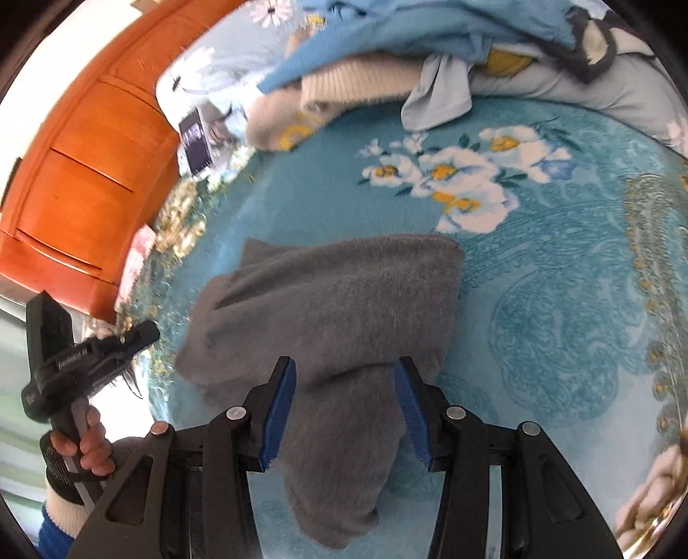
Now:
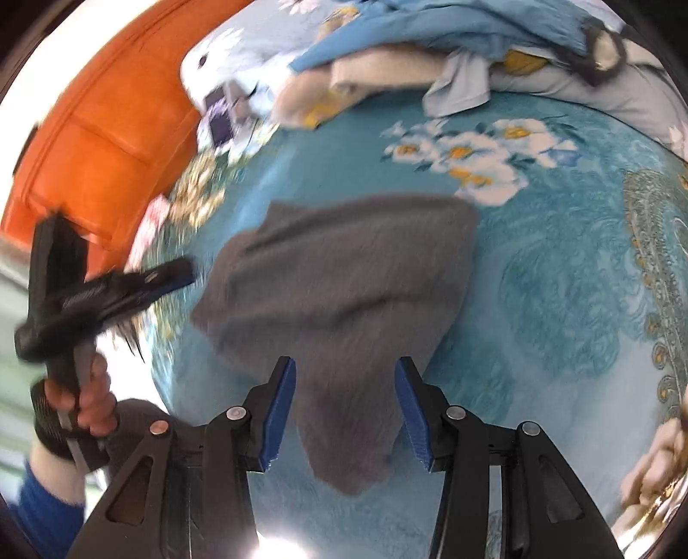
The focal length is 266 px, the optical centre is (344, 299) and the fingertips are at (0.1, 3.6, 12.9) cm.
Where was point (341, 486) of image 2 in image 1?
[325, 542]
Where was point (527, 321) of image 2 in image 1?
[518, 366]
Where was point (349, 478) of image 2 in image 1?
[332, 536]
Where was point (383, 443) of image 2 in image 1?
[364, 505]
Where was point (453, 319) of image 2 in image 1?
[438, 369]
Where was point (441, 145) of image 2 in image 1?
[423, 164]
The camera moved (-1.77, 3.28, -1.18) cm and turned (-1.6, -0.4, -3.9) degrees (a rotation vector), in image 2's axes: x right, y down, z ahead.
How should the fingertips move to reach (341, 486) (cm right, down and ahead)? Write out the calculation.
In image 1: (325, 542)
Lens distortion: too large to triangulate
Estimated depth ≈ 15.9 cm
Right of the camera ≈ -0.2 cm
Down from the camera ≈ 13.7 cm
From the fingertips = (right, down, depth) − fingertips = (-0.2, 13.7, 15.9) − (0.1, 3.6, 12.9) = (-0.3, 10.1, 3.0) cm
Between the fingers? no
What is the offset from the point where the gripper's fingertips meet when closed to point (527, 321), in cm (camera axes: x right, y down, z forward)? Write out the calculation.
In image 1: (518, 366)
Lens distortion: too large to triangulate
Estimated depth ≈ 15.9 cm
Right of the camera ≈ 13.3 cm
Down from the camera ≈ 1.6 cm
From the fingertips = (right, down, depth) − fingertips = (13.3, 1.6, 15.9) − (0.1, 3.6, 12.9) = (13.2, -2.0, 3.0) cm
Between the fingers? no
